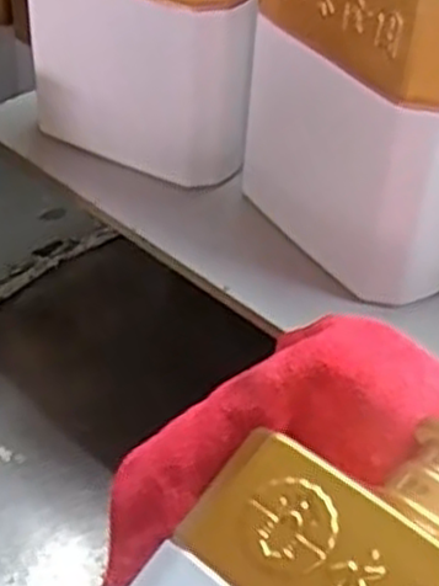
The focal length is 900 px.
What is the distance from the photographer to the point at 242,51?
1.256ft

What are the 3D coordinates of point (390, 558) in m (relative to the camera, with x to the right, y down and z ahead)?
(0.045, 0.070, 0.240)

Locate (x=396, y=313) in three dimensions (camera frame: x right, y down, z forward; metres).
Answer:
(0.072, 0.008, 0.369)

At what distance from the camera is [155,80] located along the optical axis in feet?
1.378

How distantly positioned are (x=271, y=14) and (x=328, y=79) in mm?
42

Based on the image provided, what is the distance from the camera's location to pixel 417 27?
29.5cm

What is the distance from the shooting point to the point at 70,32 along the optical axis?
0.415 meters

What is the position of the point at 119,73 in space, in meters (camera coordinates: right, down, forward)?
(-0.049, -0.107, 0.434)

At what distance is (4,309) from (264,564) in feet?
1.032

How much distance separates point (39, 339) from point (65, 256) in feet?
0.256

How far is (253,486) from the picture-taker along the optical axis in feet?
0.846

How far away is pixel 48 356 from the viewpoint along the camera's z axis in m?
0.499

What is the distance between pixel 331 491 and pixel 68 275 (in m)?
0.341

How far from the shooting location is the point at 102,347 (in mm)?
503

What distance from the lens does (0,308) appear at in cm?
52.3

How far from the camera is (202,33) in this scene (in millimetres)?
381
